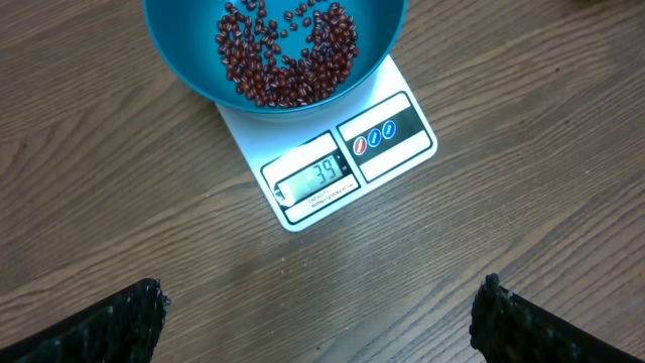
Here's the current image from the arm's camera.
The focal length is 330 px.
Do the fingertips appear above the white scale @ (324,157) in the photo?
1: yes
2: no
2
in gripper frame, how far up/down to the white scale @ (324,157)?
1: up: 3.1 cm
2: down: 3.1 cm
2
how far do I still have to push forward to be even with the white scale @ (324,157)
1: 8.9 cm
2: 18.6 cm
2
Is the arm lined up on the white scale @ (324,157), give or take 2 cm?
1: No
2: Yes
1
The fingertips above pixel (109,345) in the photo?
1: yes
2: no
1
